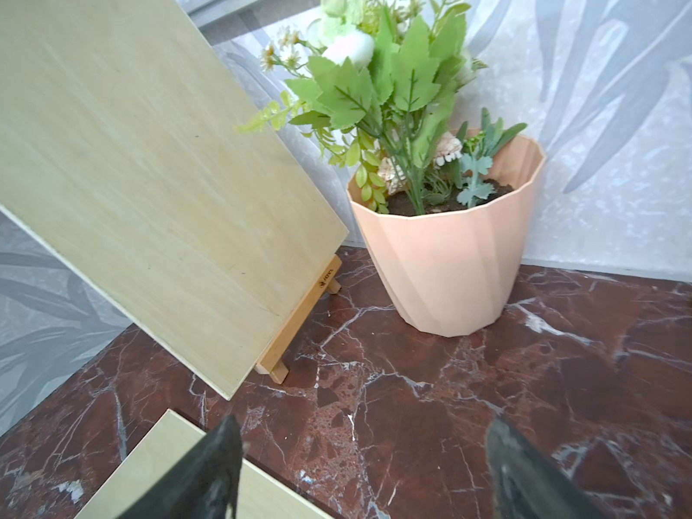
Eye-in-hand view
Q1. Judging from the image, how far is pixel [525, 287] from pixel [648, 152]?
1. 32.0 cm
2. 18.9 cm
A1. 2.

Q2. Depth reading at pixel [92, 320]?
1. 16.5 cm
2. 8.7 cm
3. 31.3 cm
4. 59.4 cm
A2. 4.

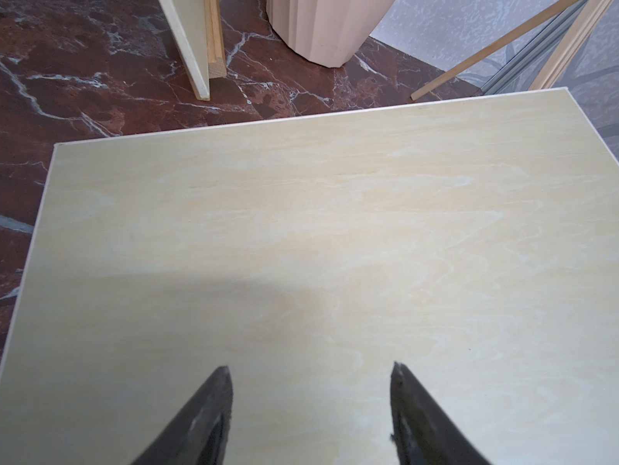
Q3. Judging from the image, how far is pixel [558, 198] from pixel [544, 358]?
1. 11.1 cm
2. 7.6 cm
A3. 1.

Q4. Depth reading at pixel [575, 340]?
1. 16.3 cm
2. 34.5 cm
A4. 1.

